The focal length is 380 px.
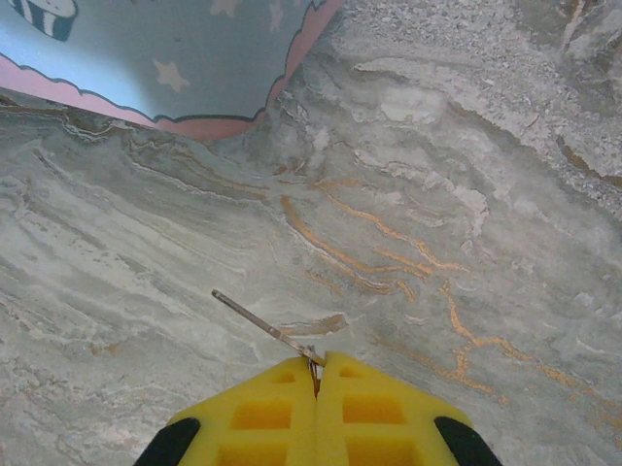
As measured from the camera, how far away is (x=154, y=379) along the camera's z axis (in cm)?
14.0

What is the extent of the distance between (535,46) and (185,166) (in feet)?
0.476

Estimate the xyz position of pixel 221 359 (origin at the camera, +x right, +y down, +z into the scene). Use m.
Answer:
(-0.034, 0.046, 0.139)

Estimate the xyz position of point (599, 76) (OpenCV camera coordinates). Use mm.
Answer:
(107, -59, 141)

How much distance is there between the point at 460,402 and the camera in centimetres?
12.9

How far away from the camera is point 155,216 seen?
0.150 m

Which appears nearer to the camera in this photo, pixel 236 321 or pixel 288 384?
pixel 288 384

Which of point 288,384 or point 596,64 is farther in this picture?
point 596,64

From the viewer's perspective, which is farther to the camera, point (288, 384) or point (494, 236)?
point (494, 236)

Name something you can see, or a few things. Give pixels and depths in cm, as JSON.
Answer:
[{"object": "marbled table", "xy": [457, 195], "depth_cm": 13.9}, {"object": "key", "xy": [258, 320], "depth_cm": 14.0}]

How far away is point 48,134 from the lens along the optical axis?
0.529 ft

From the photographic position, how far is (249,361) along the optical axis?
0.138 m

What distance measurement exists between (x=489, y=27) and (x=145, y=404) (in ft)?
0.642

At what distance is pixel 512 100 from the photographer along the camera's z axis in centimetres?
14.3

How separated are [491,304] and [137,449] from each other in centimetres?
13.8

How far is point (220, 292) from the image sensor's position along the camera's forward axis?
14.3cm

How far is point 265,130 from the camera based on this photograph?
15.1 cm

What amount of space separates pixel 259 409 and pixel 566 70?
0.159 meters
